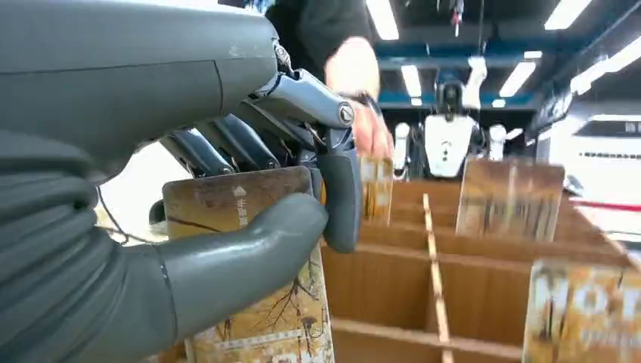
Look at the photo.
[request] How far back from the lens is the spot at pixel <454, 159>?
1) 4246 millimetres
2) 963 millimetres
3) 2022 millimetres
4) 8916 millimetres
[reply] 3) 2022 millimetres
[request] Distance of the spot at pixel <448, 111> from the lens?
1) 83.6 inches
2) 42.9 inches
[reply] 1) 83.6 inches
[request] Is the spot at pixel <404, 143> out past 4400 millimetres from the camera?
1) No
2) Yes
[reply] 1) No
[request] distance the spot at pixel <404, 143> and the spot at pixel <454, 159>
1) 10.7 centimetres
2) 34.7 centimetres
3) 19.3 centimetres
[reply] 2) 34.7 centimetres
